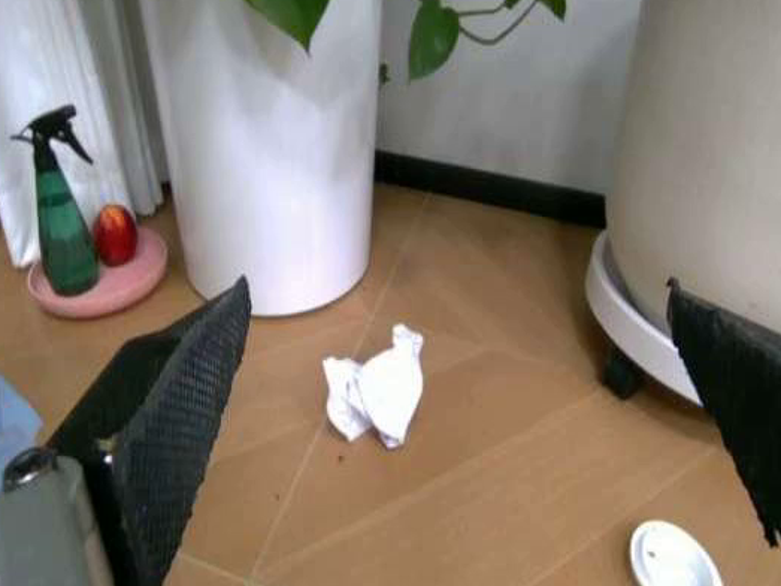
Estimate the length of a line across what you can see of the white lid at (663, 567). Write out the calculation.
True size ≈ 9.1 cm
Opposite edges: (632, 567), (714, 567)
Size in the image = 714 − 632 = 82 px
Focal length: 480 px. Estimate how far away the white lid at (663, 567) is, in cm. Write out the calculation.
Depth = focal length × true size / size in the image = 480 × 9.1 / 82 = 53.3 cm
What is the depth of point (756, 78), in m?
0.50
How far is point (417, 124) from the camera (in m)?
1.15
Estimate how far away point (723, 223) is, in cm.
55.8
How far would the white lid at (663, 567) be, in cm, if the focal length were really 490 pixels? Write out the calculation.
Depth = focal length × true size / size in the image = 490 × 9.1 / 82 = 54.4 cm
